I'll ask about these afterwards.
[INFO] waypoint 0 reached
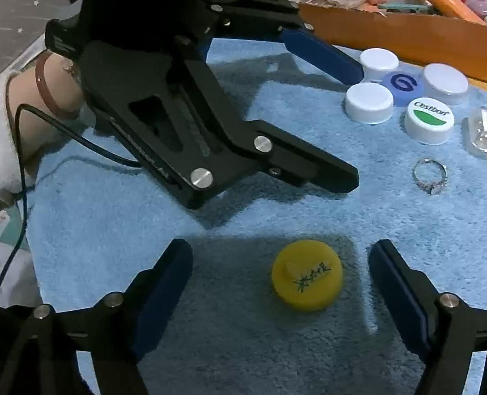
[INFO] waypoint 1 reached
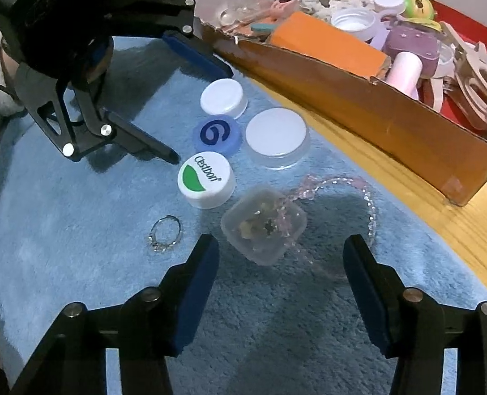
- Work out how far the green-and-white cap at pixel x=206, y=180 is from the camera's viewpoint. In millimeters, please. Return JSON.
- {"result_mm": 147}
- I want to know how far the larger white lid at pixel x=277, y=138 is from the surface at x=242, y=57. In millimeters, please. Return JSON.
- {"result_mm": 80}
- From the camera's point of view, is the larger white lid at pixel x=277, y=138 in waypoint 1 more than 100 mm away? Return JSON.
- {"result": true}
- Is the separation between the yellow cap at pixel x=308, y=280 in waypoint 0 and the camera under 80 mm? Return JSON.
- {"result": false}
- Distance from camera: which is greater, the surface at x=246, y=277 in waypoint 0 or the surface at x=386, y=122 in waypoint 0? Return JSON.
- {"result": "surface at x=386, y=122 in waypoint 0"}
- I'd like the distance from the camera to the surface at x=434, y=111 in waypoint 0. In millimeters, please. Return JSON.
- {"result_mm": 128}
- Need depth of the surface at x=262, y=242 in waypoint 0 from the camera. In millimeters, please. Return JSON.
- {"result_mm": 132}
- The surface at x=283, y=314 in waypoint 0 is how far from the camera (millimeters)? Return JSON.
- {"result_mm": 110}
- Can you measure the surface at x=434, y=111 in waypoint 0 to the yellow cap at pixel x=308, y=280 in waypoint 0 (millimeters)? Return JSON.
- {"result_mm": 121}
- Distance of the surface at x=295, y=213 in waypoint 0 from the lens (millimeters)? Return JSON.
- {"result_mm": 135}
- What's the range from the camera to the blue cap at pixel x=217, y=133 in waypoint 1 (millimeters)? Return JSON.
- {"result_mm": 166}
